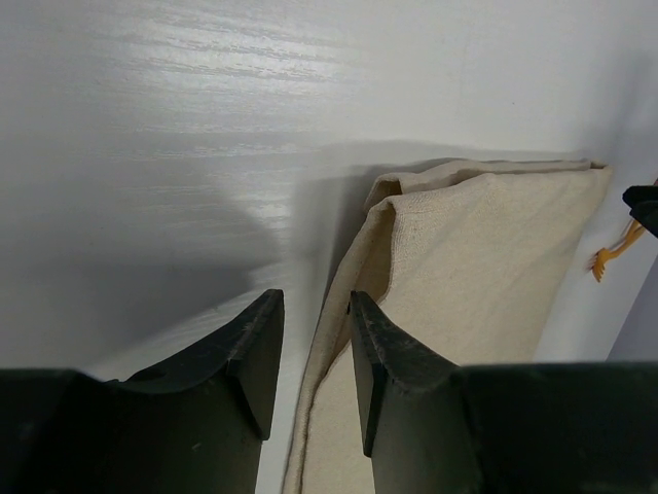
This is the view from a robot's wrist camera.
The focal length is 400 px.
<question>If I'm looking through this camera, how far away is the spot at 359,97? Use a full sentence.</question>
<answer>The distance from the camera to the spot at 359,97 is 15.0 cm.</answer>
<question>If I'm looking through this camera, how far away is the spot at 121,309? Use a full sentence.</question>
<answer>The distance from the camera to the spot at 121,309 is 12.6 cm.</answer>
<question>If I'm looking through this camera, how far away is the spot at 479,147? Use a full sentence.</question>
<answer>The distance from the camera to the spot at 479,147 is 21.1 cm.</answer>
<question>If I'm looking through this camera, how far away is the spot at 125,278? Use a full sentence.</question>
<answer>The distance from the camera to the spot at 125,278 is 12.3 cm.</answer>
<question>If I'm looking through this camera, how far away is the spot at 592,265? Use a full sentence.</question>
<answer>The distance from the camera to the spot at 592,265 is 42.7 cm.</answer>
